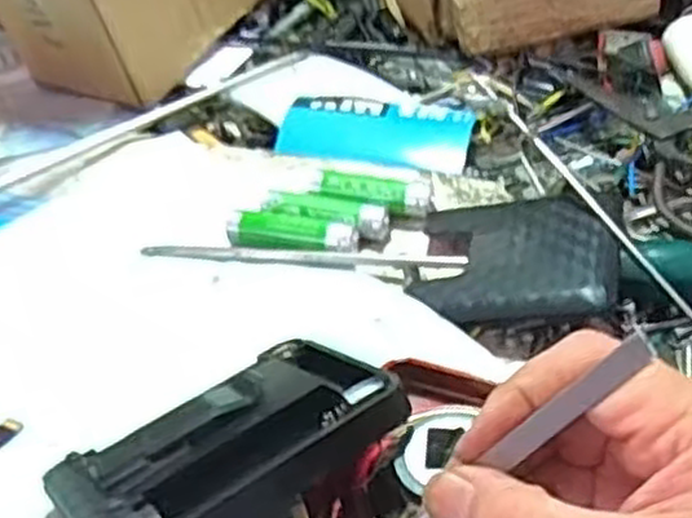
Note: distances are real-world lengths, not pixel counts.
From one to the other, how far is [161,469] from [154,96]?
303mm

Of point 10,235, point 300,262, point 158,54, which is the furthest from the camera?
point 158,54

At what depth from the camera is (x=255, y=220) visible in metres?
0.461

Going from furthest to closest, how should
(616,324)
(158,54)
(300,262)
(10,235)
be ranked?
(158,54), (10,235), (300,262), (616,324)

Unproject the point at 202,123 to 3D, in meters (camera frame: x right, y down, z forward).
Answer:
(-0.080, -0.078, 0.551)

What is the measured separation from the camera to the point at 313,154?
507mm

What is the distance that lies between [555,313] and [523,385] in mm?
139

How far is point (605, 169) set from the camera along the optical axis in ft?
1.587

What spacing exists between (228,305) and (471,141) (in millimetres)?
176

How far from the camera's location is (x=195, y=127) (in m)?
0.549

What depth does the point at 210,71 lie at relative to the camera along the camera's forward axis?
1.902 feet

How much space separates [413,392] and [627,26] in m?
0.326

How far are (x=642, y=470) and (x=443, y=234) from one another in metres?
0.227

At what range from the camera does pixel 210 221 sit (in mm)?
474

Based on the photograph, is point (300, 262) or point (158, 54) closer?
point (300, 262)

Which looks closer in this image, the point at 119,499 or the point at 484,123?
the point at 119,499

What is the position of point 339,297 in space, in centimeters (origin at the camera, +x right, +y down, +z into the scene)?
(-0.2, 1.9, 42.8)

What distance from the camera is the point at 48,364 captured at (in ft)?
1.369

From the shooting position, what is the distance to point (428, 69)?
57.6cm

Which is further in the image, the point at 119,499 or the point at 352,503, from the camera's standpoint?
the point at 352,503

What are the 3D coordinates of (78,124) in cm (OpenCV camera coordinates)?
(-15.0, -7.5, 55.4)

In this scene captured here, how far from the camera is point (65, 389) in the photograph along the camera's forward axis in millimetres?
407

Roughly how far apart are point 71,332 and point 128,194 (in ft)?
0.321
